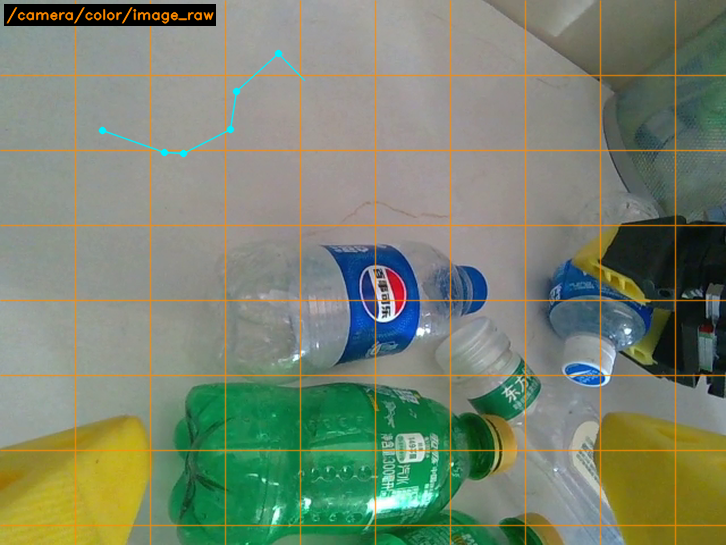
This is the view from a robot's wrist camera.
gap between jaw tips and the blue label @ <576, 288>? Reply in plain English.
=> The separation between the fingertips and the blue label @ <576, 288> measures 10.2 inches.
